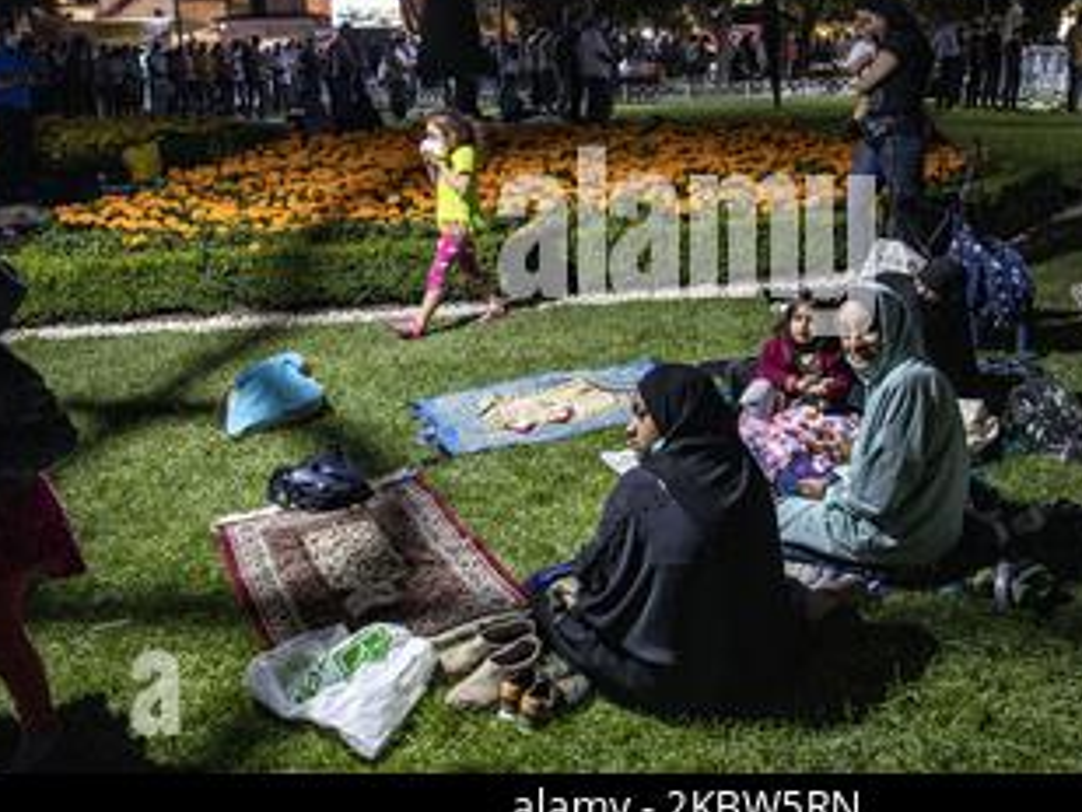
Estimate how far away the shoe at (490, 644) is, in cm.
482.8
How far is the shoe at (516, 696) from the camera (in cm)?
453.1
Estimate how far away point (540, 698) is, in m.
4.473
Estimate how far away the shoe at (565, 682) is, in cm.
462.9
